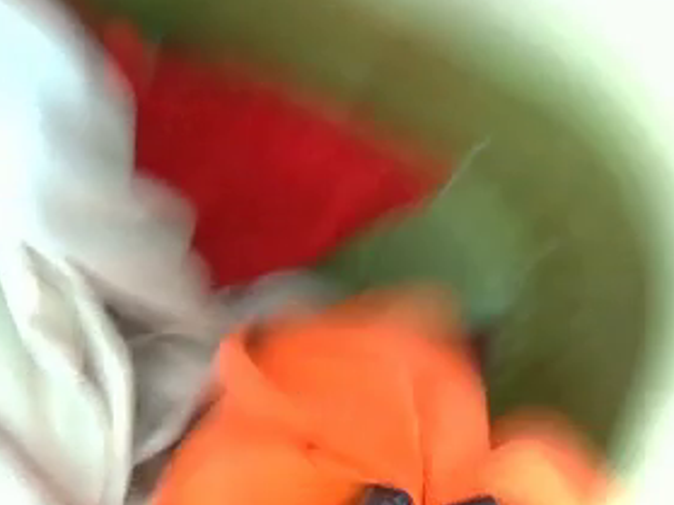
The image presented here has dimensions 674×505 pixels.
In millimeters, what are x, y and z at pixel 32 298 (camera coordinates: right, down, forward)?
(-75, 12, 248)

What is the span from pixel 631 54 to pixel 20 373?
10.03 inches

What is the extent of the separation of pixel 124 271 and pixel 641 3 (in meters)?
0.232

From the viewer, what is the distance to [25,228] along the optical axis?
0.236 m

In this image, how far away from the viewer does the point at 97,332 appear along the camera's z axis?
25.7 cm

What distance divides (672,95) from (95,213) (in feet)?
0.777

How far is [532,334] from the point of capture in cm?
31.4

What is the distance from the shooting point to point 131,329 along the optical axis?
27.3 cm

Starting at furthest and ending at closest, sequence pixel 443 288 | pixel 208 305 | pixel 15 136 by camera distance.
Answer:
pixel 443 288 > pixel 208 305 > pixel 15 136

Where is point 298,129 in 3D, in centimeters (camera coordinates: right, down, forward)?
(-1.2, -3.9, 31.6)

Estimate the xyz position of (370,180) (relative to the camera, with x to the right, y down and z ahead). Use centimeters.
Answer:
(1.2, -2.3, 31.7)

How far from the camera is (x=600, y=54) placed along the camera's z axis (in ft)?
1.215

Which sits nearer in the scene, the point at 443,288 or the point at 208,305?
the point at 208,305

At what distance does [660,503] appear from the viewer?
42.6cm

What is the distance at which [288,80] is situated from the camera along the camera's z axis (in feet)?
1.036

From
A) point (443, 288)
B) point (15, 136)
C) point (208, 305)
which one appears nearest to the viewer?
point (15, 136)

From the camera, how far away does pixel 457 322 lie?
0.320 m

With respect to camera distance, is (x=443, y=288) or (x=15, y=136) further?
(x=443, y=288)

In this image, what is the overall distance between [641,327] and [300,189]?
117 millimetres

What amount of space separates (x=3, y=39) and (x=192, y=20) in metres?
0.073

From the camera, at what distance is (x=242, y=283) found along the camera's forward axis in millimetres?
312

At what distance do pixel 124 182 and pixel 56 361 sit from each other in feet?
0.166
